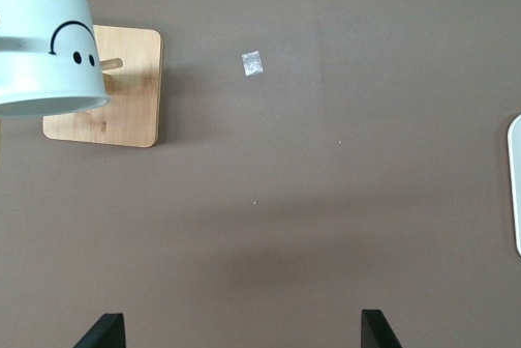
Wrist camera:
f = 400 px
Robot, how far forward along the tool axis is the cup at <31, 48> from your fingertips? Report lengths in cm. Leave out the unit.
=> 12.4
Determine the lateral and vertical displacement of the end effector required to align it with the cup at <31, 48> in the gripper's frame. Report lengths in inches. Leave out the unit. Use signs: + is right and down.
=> -6.2, -5.4
